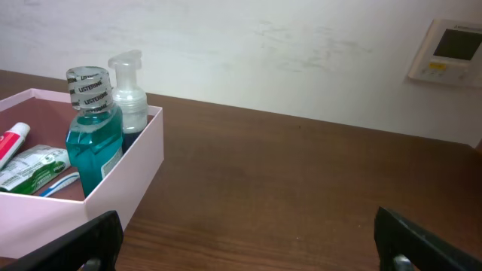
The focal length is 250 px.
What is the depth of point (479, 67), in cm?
52.7
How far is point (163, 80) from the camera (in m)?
0.62
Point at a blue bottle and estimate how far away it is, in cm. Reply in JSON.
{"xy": [94, 135], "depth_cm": 20.8}
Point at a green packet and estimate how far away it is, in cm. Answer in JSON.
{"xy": [35, 165], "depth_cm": 30.2}
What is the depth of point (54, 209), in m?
0.20
